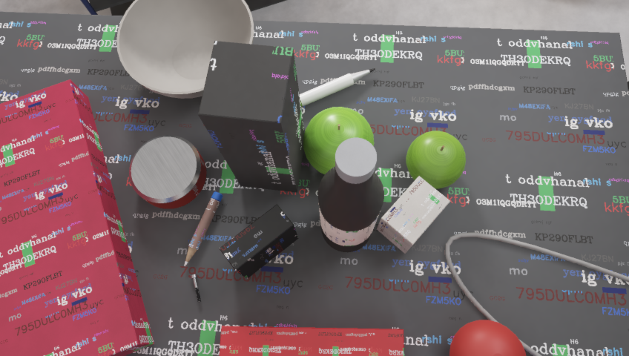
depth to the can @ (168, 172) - 21.8 in
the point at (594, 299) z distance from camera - 20.8 in
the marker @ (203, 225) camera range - 21.9 in
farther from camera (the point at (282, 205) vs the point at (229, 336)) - the point at (282, 205)
